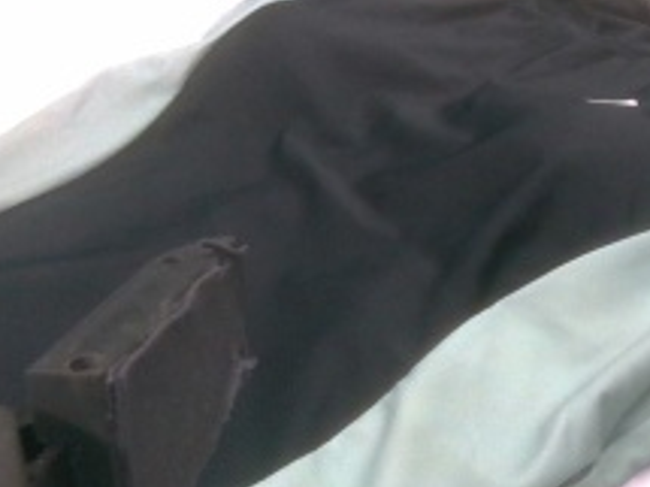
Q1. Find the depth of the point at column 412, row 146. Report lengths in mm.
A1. 269 mm.

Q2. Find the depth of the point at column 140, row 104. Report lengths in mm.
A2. 317 mm.

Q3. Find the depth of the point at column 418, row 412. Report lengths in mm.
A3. 185 mm.

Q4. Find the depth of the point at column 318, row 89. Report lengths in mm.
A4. 305 mm.

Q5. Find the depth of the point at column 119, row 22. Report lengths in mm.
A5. 447 mm.

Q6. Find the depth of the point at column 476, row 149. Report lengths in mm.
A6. 255 mm.

